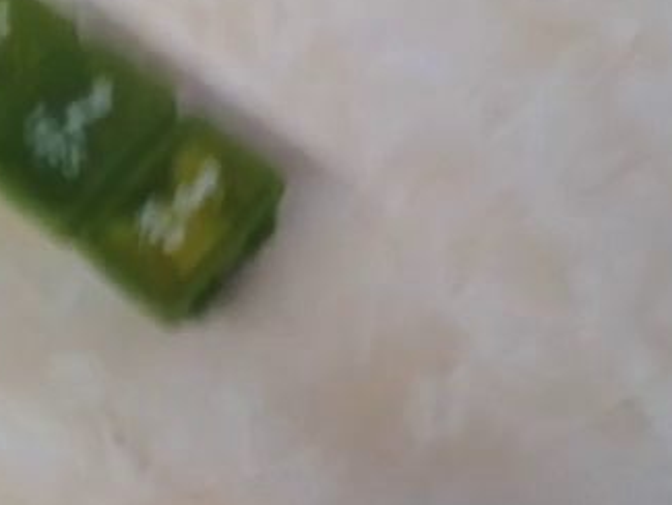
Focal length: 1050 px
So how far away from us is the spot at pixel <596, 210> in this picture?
10.0 in
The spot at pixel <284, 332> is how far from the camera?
9.2 in
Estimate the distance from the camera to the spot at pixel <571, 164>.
10.1 in
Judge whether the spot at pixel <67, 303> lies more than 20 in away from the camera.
no
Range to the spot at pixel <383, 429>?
9.0 in
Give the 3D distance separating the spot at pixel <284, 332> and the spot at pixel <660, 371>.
3.5 in
